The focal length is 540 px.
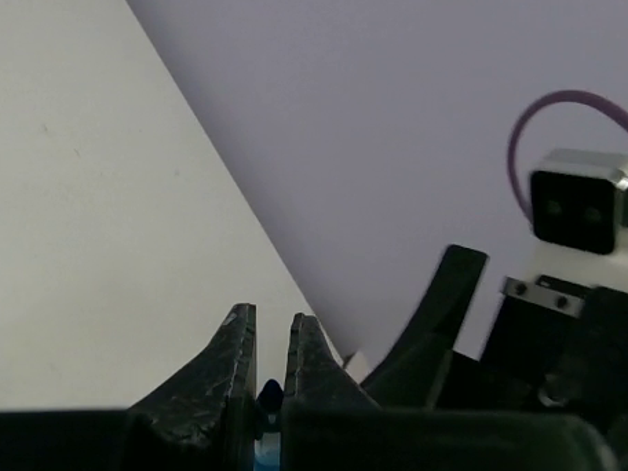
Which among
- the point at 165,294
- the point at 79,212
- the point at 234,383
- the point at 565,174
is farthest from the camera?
the point at 165,294

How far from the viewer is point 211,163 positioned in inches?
29.51

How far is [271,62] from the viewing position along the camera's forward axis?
0.774 metres

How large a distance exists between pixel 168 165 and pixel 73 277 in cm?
24.4

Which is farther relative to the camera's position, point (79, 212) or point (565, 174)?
point (79, 212)

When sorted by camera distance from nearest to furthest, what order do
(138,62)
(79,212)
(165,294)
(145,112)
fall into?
1. (79,212)
2. (165,294)
3. (145,112)
4. (138,62)

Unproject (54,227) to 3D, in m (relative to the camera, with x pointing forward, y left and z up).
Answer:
(0.456, 0.222, 0.007)

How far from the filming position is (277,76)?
2.544 feet

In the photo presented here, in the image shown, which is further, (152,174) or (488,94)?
(488,94)

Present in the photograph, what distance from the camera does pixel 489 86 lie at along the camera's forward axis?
27.15 inches

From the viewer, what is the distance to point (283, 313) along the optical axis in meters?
0.711

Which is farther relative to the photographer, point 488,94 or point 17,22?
point 488,94

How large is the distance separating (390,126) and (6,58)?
45.7 centimetres

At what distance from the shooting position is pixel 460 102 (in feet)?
2.310

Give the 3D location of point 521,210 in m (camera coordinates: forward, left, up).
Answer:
(0.705, -0.267, 0.032)

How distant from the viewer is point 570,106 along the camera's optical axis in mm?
663

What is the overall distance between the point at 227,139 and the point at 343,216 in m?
0.210

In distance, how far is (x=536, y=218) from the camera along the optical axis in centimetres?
26.8

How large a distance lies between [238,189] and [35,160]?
0.341 m

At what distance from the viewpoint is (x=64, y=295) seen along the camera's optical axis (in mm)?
429

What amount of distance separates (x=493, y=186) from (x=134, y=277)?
0.463 m

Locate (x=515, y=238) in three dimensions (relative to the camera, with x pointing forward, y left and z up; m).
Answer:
(0.715, -0.264, -0.005)

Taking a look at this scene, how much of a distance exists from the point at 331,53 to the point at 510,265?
37.2cm
